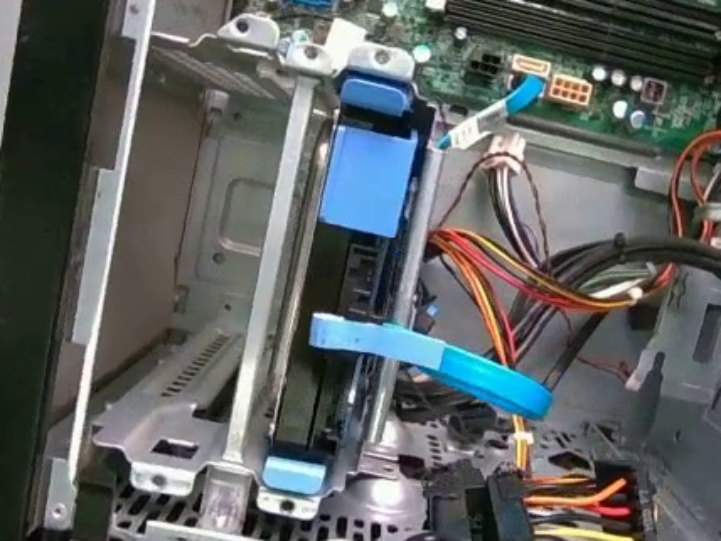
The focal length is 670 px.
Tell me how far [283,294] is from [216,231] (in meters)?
0.155

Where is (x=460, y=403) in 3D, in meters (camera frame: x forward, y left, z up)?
(0.277, -0.042, -0.056)

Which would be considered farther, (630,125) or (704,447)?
(630,125)

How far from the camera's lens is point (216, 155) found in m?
0.332

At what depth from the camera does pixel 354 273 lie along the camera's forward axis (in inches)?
7.31

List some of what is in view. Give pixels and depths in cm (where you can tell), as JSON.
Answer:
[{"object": "black power connector", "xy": [642, 506], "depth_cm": 16.9}, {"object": "disk", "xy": [368, 176], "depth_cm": 17.8}, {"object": "thin blue cable", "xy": [430, 361]}]

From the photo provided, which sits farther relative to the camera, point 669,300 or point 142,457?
point 669,300

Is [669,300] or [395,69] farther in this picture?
[669,300]

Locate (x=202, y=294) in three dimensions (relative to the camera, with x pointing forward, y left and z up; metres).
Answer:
(0.340, 0.078, -0.012)

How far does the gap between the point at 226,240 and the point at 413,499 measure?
0.567ft

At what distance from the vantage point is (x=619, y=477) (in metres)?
0.172

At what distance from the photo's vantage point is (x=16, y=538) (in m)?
0.177

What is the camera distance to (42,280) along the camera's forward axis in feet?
0.547

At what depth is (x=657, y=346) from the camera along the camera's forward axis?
0.282m

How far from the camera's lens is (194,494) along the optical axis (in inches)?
7.64

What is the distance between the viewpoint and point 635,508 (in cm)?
16.9

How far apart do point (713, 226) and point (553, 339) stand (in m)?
0.095
